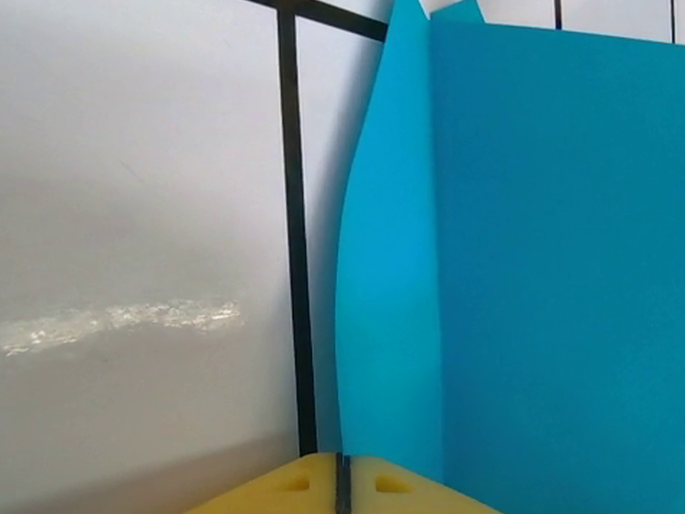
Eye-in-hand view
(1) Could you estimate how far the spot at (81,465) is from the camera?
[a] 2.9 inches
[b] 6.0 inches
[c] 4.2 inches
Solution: a
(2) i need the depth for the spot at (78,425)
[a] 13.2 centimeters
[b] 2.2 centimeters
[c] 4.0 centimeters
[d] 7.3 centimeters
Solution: d
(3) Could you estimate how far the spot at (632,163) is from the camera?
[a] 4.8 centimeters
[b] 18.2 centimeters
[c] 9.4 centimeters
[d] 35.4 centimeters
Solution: c
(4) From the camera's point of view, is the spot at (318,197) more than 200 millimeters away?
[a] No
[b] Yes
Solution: a
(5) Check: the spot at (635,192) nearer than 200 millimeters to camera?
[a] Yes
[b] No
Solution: a
